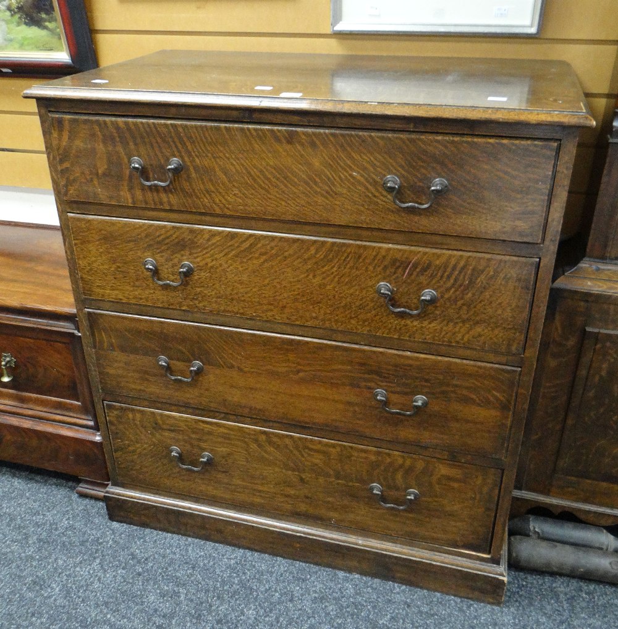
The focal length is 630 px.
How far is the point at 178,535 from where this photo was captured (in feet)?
5.60

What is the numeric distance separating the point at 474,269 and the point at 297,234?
13.6 inches

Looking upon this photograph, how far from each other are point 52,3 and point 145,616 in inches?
63.2

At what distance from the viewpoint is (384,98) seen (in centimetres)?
111

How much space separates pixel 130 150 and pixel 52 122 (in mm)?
175

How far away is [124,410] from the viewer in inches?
62.0

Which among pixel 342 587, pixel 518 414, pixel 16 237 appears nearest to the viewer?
pixel 518 414

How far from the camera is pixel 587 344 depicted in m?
1.36

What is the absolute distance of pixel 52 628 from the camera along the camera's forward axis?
1.45m

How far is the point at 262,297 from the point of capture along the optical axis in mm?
1314

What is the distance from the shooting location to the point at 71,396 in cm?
172

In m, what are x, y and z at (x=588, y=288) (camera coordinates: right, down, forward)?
(0.58, -0.05, 1.30)

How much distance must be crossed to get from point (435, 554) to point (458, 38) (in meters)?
1.25

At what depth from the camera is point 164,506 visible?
5.50ft

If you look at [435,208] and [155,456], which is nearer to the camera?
[435,208]

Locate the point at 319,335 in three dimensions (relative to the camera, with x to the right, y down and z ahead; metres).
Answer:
(0.02, 0.04, 1.33)

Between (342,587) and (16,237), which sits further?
(16,237)

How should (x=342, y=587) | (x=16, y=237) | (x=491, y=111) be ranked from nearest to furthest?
(x=491, y=111) → (x=342, y=587) → (x=16, y=237)

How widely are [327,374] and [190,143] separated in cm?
56

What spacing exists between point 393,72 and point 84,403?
116 centimetres

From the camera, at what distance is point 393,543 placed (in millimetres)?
1540

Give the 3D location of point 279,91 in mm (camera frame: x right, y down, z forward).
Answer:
(-55, -414, 1166)
